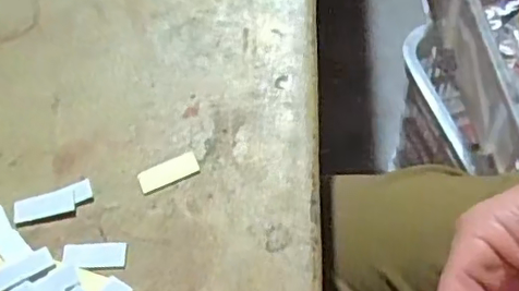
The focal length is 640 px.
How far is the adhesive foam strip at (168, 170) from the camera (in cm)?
29.8
